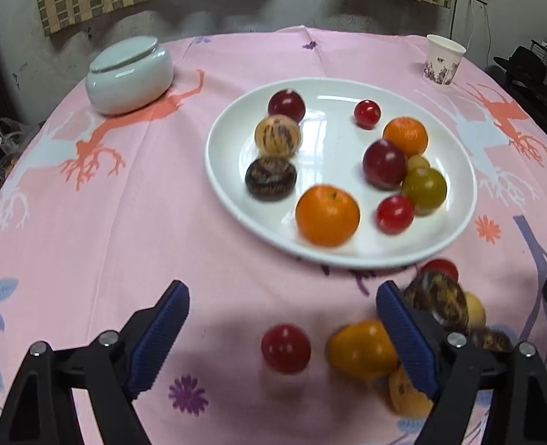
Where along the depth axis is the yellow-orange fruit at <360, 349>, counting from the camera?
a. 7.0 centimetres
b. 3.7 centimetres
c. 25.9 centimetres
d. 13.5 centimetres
d. 13.5 centimetres

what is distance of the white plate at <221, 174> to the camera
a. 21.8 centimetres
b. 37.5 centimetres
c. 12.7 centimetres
a. 21.8 centimetres

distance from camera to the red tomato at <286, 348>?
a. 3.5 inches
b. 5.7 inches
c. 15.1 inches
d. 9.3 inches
b. 5.7 inches

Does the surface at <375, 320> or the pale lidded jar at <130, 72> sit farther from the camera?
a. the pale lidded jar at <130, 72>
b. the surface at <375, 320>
a. the pale lidded jar at <130, 72>

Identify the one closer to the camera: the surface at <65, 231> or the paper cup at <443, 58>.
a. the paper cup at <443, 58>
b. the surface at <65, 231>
b. the surface at <65, 231>

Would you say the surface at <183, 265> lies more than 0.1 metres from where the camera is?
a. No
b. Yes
b. Yes

